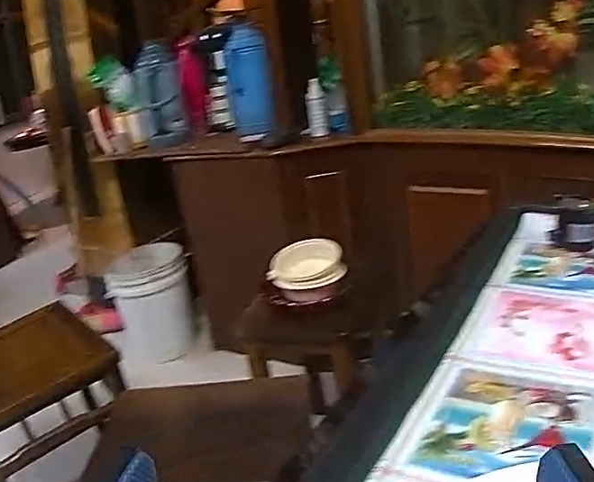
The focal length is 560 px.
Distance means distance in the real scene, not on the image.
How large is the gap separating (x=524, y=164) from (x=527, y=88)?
0.207 meters

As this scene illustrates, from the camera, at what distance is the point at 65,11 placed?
1909mm

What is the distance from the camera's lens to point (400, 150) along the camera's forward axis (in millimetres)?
1533

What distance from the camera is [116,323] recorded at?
7.078ft

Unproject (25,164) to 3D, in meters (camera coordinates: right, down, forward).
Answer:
(-2.260, -0.676, 4.225)

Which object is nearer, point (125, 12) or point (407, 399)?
point (407, 399)

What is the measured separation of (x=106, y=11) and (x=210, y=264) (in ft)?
3.555

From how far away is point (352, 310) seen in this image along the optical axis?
3.668 ft

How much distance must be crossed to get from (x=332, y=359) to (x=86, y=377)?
51.9 cm

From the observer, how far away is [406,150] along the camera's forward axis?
152.6 cm

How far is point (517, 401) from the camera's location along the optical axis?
1.301 feet

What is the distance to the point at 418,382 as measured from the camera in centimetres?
44.1

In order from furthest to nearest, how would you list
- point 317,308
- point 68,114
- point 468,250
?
point 68,114 → point 317,308 → point 468,250

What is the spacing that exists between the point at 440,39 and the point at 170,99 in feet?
2.889

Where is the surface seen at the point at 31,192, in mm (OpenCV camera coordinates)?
(-2123, -425, 4080)

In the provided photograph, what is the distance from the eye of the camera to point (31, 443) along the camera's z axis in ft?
3.279

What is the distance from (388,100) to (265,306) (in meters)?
0.756

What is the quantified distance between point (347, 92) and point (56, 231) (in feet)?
9.821

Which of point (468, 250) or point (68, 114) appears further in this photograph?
point (68, 114)

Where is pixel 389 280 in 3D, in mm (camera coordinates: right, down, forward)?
(286, 121, 1704)

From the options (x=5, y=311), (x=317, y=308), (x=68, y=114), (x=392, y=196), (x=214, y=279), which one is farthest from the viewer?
(x=5, y=311)

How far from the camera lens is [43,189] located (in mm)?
4199

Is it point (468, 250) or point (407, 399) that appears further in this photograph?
point (468, 250)
